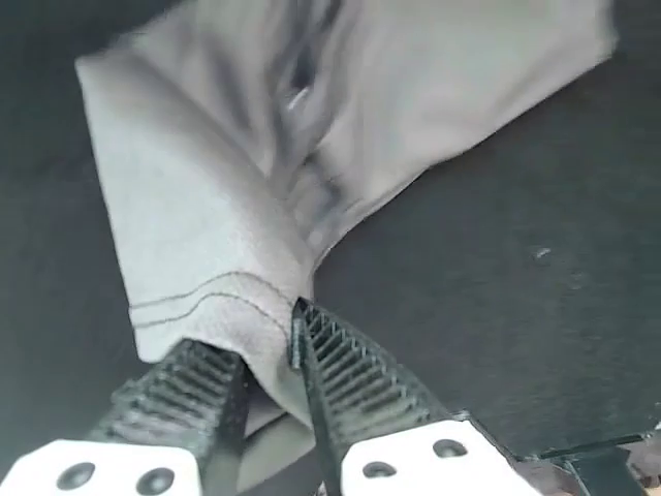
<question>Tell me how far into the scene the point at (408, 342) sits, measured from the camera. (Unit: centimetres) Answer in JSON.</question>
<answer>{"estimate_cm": 26.1}</answer>
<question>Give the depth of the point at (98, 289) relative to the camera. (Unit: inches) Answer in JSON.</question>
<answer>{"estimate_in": 10.4}</answer>
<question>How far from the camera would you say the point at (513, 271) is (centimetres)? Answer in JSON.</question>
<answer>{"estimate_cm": 24.3}</answer>
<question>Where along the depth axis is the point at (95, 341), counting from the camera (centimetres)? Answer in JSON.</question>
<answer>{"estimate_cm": 27.4}</answer>
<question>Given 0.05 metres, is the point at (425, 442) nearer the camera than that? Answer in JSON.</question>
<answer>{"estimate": false}</answer>
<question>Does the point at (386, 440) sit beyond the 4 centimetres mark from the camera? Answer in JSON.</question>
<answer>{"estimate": true}</answer>
